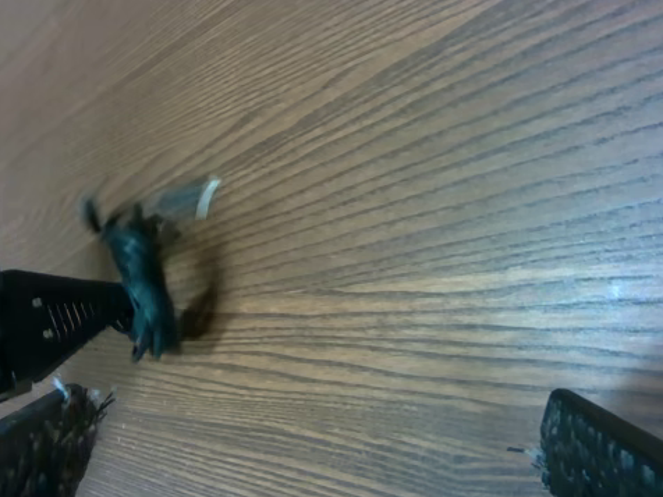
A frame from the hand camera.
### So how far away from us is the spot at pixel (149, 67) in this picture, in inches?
About 14.8 inches.

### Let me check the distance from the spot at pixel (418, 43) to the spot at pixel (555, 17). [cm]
It comes to 6.2 centimetres.

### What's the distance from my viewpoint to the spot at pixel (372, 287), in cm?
About 21.7 centimetres.

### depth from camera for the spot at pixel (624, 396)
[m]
It's 0.153 metres away.

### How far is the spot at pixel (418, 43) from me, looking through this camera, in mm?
Depth: 221 millimetres.

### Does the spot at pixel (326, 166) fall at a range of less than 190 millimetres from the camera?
No

